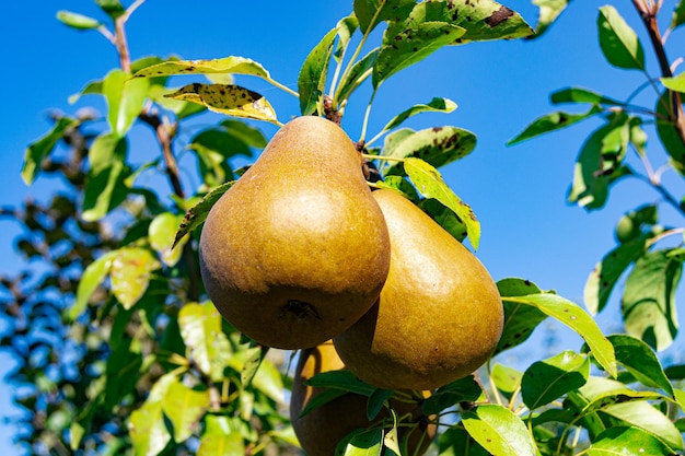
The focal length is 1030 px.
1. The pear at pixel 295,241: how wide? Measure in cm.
7.2 centimeters
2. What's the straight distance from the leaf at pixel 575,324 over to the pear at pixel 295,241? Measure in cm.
13.5 centimeters
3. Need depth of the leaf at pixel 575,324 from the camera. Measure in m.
0.444 meters
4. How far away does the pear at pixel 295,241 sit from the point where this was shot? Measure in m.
0.392 meters
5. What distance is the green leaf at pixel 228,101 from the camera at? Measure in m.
0.481 meters
